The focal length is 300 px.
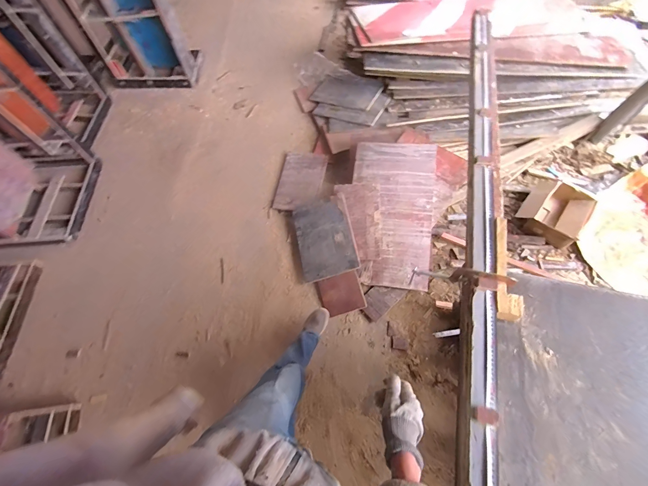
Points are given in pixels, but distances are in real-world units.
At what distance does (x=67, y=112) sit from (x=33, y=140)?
1.491ft

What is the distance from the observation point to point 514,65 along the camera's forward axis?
76.06 inches

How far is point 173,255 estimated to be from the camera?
1689mm

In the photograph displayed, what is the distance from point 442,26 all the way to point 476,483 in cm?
235.4

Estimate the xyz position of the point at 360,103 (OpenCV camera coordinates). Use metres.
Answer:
(0.254, -0.982, 2.093)

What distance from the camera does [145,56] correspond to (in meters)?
2.195

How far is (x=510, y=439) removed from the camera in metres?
0.666

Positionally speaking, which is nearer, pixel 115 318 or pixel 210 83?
pixel 115 318

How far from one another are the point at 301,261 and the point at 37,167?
1696 millimetres

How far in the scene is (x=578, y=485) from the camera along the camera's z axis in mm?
620

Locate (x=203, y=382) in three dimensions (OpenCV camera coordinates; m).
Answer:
(-0.576, 0.670, 1.423)

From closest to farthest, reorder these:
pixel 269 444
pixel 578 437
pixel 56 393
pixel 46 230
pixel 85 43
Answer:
pixel 269 444 → pixel 578 437 → pixel 56 393 → pixel 46 230 → pixel 85 43

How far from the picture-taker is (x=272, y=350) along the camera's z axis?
151.7 centimetres

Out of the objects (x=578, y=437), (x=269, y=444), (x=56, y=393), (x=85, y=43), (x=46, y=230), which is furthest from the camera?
(x=85, y=43)

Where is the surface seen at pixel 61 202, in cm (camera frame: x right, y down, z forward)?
(-152.3, -23.7, 172.7)

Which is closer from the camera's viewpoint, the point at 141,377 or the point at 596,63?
the point at 141,377

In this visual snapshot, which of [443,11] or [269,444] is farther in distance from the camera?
[443,11]

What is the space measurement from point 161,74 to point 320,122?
126.3 cm

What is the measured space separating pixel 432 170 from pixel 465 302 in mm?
1106

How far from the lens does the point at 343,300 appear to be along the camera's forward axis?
5.020 feet

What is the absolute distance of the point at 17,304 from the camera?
1428mm

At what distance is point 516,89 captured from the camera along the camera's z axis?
1.930 m

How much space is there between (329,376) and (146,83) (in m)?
2.348
